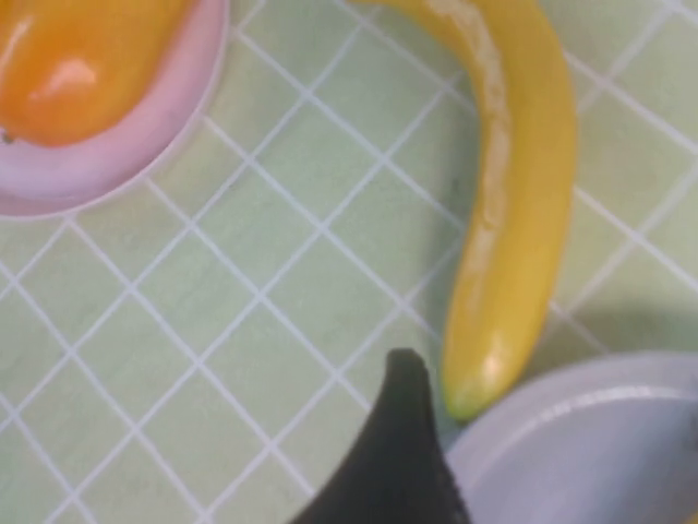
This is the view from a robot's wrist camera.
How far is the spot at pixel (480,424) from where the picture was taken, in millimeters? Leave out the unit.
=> 235
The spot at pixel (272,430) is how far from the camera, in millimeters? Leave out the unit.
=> 277
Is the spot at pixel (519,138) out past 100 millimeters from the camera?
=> Yes.
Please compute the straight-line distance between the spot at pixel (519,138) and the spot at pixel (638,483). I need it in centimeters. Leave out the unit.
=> 13.0
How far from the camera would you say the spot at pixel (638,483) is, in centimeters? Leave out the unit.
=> 23.7
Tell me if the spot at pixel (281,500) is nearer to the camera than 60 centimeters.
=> Yes.
